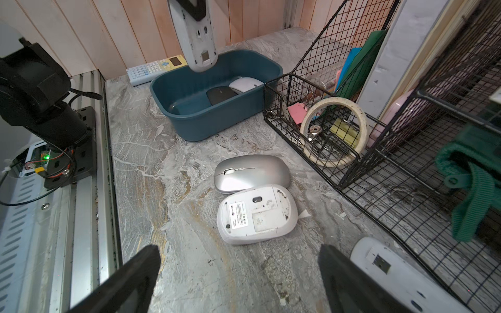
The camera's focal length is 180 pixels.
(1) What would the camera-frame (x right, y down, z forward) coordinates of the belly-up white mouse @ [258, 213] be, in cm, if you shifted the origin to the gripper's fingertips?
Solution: [2.0, 1.5, 11.4]
